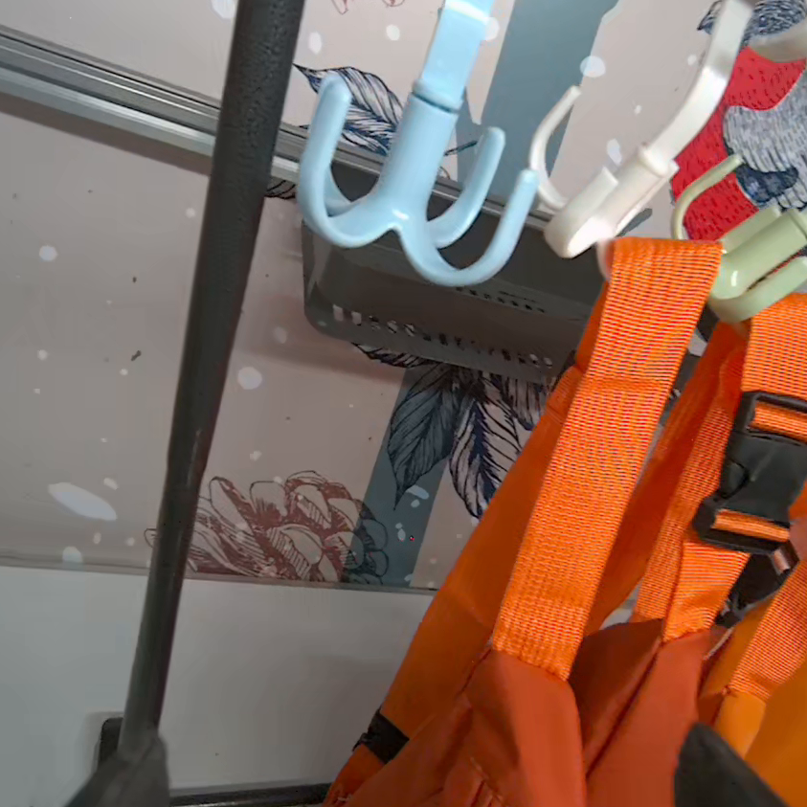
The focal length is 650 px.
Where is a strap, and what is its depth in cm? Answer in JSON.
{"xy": [661, 282], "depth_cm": 23.5}
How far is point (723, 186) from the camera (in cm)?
66.1
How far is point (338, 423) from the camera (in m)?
0.675
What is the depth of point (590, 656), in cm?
30.9
